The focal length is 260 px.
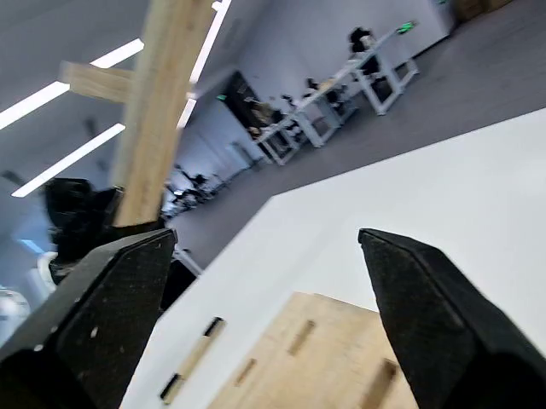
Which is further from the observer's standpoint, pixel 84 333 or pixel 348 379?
pixel 348 379

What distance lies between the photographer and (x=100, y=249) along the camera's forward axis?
66mm

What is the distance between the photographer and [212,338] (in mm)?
406

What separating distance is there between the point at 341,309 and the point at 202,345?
0.885 ft

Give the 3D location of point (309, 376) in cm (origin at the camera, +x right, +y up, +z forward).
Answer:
(3.0, -11.6, 19.4)

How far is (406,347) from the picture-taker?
0.072 m

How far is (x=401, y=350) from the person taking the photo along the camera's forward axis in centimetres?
7.4

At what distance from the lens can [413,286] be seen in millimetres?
68

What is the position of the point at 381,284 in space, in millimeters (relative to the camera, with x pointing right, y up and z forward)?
(37, -21, 85)

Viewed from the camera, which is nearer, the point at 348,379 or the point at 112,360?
the point at 112,360

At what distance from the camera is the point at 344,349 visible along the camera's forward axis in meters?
0.191

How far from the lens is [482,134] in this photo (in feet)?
1.085

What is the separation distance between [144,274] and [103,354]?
0.022 m

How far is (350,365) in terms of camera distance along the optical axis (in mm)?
177

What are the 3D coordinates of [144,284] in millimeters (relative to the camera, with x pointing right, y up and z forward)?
(-38, -19, 79)

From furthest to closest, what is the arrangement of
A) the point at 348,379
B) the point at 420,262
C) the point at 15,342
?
the point at 348,379 → the point at 420,262 → the point at 15,342

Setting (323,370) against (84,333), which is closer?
(84,333)

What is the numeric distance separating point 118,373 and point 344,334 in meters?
0.171

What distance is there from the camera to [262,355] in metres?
0.244

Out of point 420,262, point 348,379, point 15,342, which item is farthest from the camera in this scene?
point 348,379

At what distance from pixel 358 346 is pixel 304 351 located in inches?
1.98

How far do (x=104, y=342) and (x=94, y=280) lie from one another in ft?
0.058

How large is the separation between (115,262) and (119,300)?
0.012m
